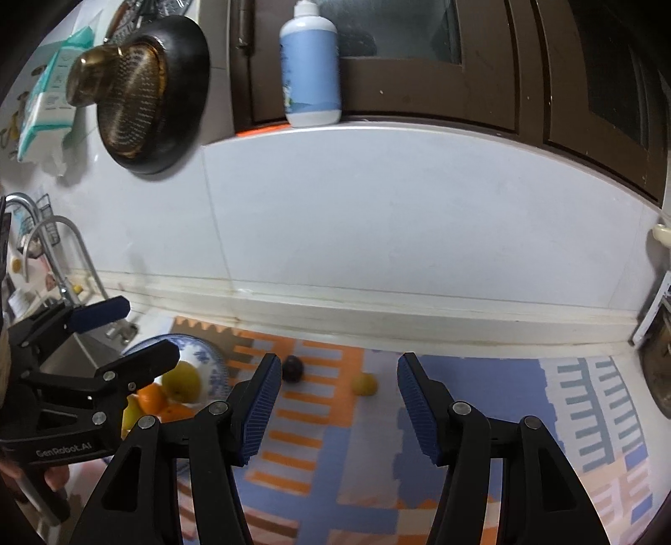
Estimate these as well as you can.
- estimated depth of the dark plum located at (292, 368): 26.2 centimeters.
- farthest of the blue-and-white bottle located at (310, 71) and the blue-patterned white plate located at (215, 369): The blue-patterned white plate.
- depth order the small yellow fruit located at (363, 384) vs pixel (236, 480) - farther: The small yellow fruit located at (363, 384).
- distance from camera to pixel (458, 156): 19.9 centimeters.
- pixel (413, 485) camera distance: 16.9 centimeters.
